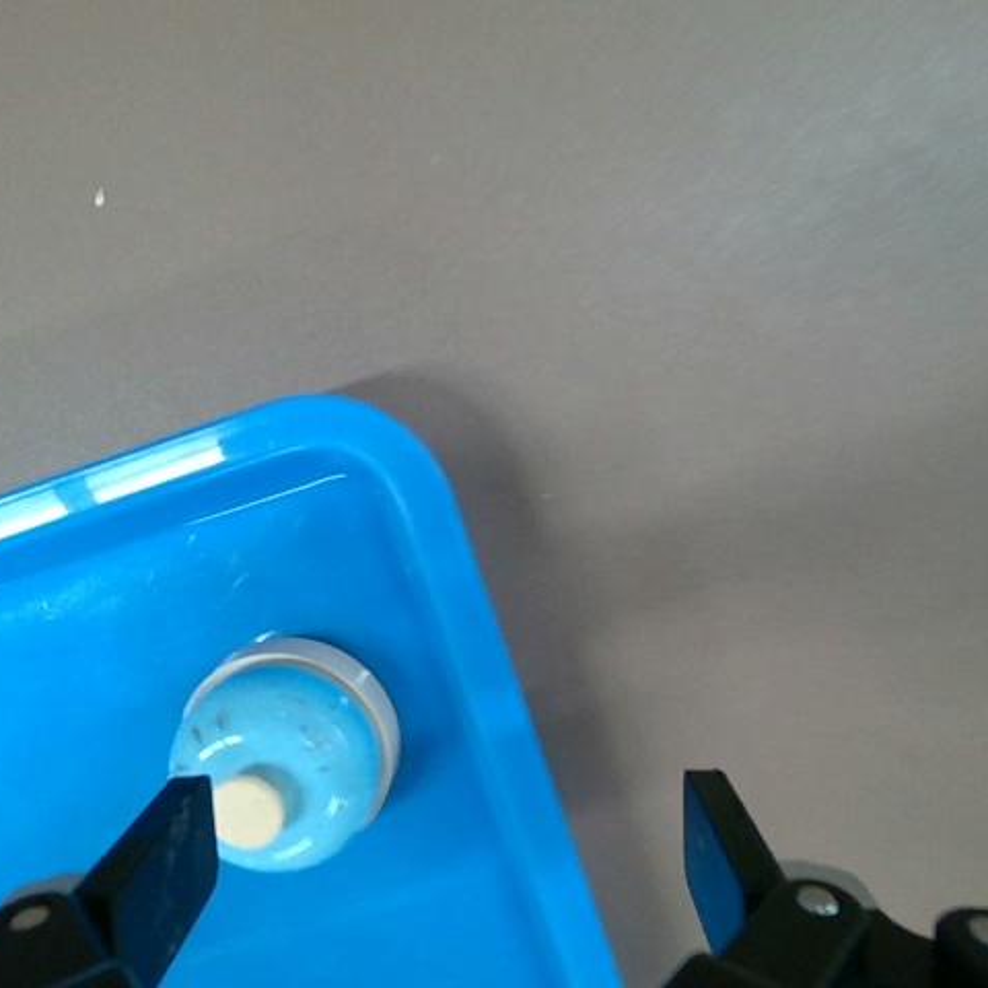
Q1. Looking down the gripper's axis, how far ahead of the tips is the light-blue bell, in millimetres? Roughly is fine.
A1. roughly 45 mm

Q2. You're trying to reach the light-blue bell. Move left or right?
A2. left

